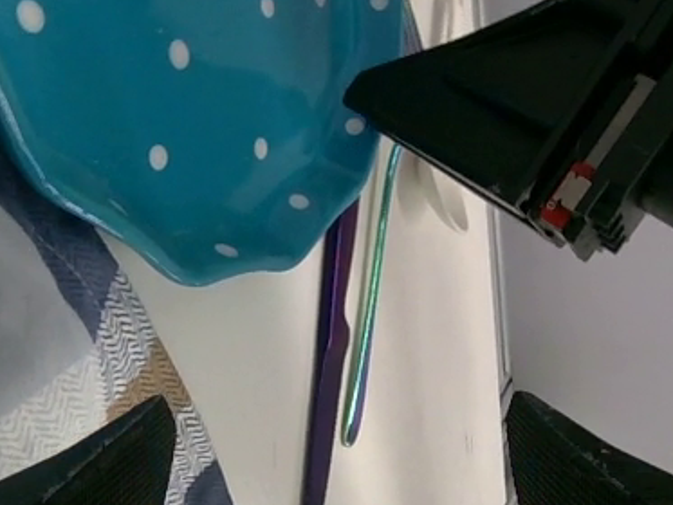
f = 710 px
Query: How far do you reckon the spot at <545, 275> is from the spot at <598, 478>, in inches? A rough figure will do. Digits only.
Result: 19
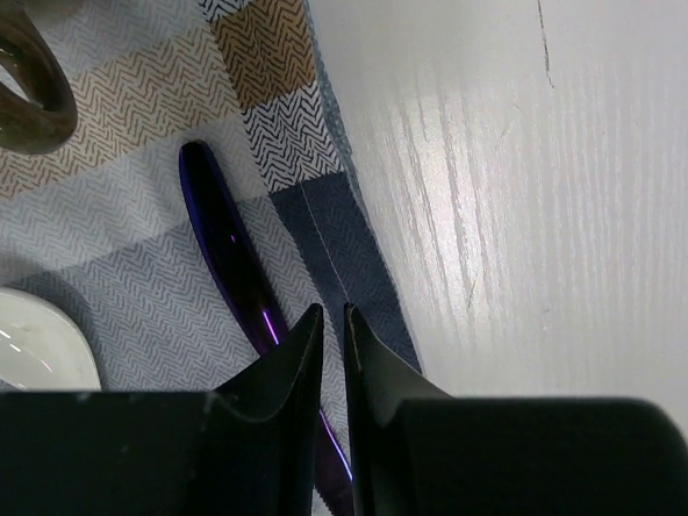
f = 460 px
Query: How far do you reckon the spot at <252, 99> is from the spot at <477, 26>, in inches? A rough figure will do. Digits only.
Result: 3
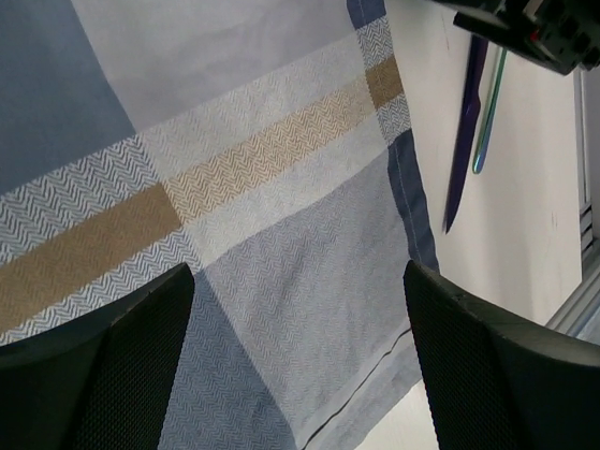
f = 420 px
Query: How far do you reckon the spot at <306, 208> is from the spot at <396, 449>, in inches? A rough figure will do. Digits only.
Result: 10
